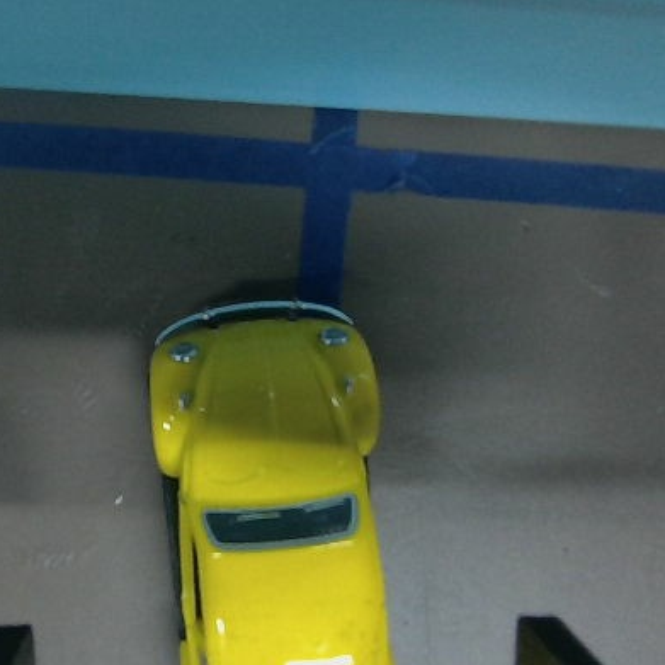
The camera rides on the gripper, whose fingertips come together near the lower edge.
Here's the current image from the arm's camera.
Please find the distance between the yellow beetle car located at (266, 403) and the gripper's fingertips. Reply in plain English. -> Straight-line range from the fingertips to the yellow beetle car located at (266, 403): 4.9 centimetres.
